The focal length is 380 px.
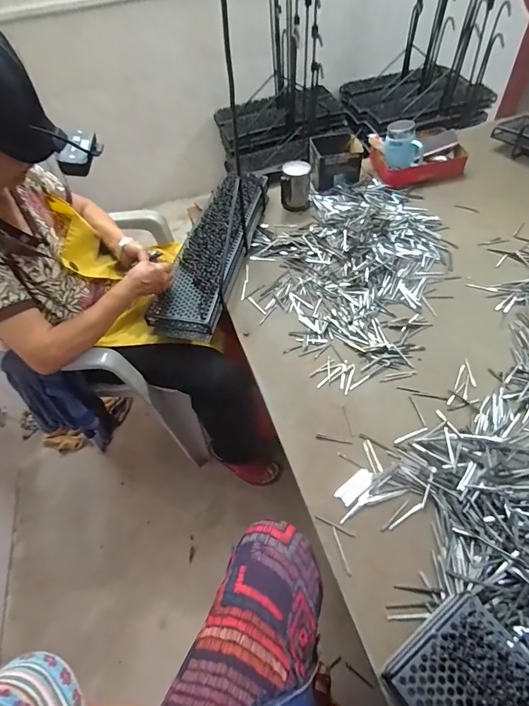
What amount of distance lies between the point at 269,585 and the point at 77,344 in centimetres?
54.6

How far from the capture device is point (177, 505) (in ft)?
3.807

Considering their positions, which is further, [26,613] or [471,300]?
[26,613]

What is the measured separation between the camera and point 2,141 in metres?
0.609

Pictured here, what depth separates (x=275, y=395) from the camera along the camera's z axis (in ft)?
2.444

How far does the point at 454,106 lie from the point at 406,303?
60.72 inches

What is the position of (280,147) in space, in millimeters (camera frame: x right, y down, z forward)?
(76, -996, 1842)

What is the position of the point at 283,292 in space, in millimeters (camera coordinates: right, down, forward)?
(47, -148, 929)

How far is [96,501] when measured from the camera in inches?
46.75

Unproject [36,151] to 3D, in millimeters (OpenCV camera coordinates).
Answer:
(-397, -349, 659)

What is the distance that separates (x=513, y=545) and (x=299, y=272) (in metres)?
0.700

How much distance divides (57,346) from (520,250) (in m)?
1.097

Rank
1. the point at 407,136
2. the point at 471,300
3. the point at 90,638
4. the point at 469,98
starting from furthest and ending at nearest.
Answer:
the point at 469,98 > the point at 407,136 > the point at 90,638 > the point at 471,300

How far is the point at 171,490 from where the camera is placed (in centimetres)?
118.2

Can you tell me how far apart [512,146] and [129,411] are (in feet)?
5.208

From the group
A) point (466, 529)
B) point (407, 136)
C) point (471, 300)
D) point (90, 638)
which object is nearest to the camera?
point (466, 529)

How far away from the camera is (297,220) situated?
3.692 ft

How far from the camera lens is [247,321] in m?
0.885

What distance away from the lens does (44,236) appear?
789 mm

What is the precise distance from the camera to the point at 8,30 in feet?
5.254

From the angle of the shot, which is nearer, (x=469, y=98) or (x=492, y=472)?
(x=492, y=472)

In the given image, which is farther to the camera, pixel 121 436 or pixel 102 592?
pixel 121 436

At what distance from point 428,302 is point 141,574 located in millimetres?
1056
